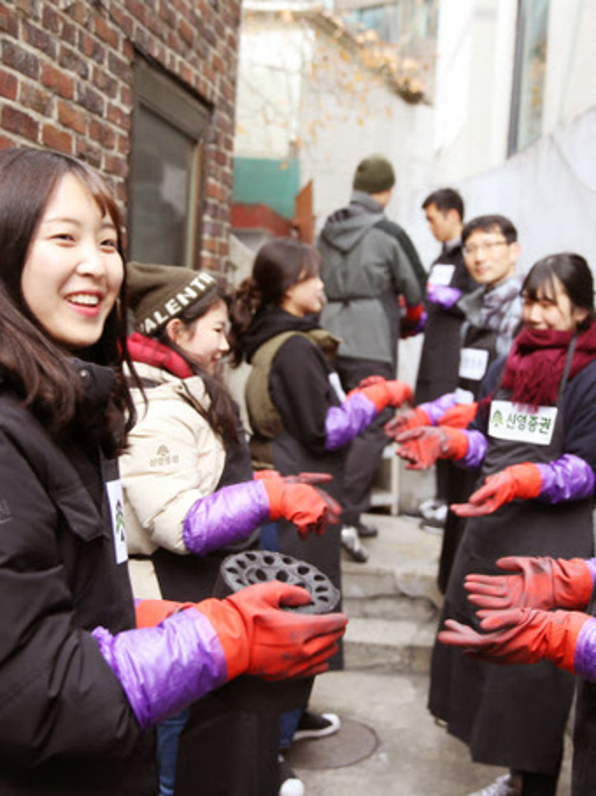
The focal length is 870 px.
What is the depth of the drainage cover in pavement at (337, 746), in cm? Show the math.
Edge pixels: (295, 767), (373, 728)
True size ≈ 37.0 cm
Apparent size = √((373 − 295)² + (767 − 728)²) = 87 px
Depth = focal length × true size ÷ apparent size = 870 × 37.0 ÷ 87 = 370.0 cm
